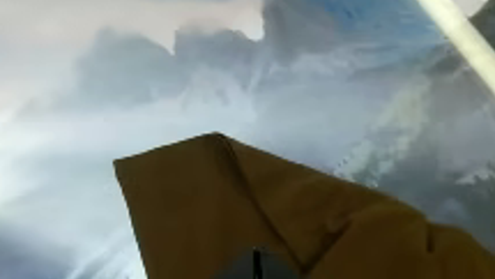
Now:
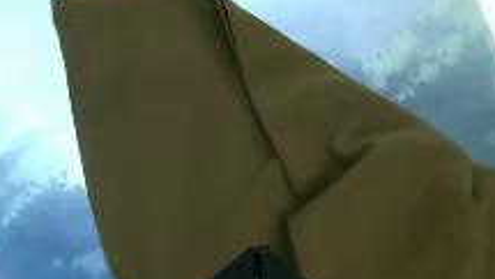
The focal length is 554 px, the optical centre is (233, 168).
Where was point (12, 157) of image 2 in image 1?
[94, 271]
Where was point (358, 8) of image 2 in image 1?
[325, 131]
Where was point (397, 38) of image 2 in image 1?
[358, 147]
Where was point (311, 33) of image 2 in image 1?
[294, 154]
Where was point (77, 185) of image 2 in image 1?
out of view
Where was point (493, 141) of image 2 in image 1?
[447, 208]
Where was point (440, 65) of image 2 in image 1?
[394, 160]
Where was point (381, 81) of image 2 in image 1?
[351, 179]
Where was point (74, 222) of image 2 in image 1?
out of view
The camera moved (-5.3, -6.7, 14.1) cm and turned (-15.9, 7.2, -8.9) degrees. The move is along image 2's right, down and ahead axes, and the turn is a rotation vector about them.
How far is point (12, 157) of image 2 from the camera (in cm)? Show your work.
Match in image 1: (94, 271)
Lens distortion: small
With the camera's turn undone = (94, 271) rotated by (15.9, -7.2, 8.9) degrees = (16, 88)
Shift in y = 88 − 157 = -69 px
Pixels from centre = 88 − 168 = -80 px
Depth = (focal length × move down − pixels from centre × move ahead) ÷ shift = (554 × (-6.7) − (-80) × 14.1) ÷ (-69) = (-3711.8 − (-1128)) ÷ (-69) = -2583.8 ÷ (-69) = 37.4 cm
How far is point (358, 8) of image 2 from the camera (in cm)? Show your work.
Match in image 1: (325, 131)
Lens distortion: small
With the camera's turn undone = (325, 131) rotated by (15.9, -7.2, 8.9) degrees = (275, -18)
Shift in x = 275 − 358 = -83 px
Pixels from centre = 275 − 233 = 42 px
Depth = (focal length × move right − pixels from centre × move ahead) ÷ shift = (554 × (-5.3) − 42 × 14.1) ÷ (-83) = (-2936.2 − 592.2) ÷ (-83) = -3528.4 ÷ (-83) = 42.5 cm
